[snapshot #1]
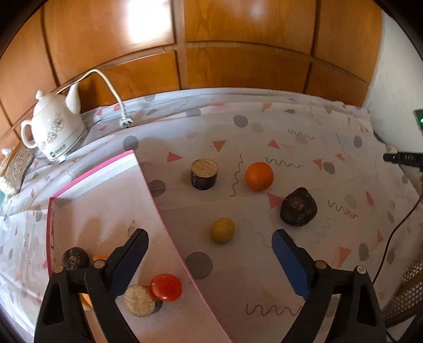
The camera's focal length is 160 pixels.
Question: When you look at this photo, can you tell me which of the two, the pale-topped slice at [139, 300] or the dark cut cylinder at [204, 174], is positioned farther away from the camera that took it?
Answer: dark cut cylinder

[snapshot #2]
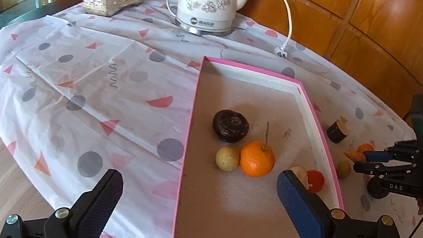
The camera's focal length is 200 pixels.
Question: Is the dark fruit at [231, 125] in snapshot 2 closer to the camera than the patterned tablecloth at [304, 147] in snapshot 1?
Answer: Yes.

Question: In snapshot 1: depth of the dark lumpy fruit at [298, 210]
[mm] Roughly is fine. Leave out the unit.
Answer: 176

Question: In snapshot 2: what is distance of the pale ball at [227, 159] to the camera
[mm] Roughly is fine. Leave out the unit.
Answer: 204

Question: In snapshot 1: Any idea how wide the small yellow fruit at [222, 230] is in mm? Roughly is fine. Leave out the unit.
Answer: 27

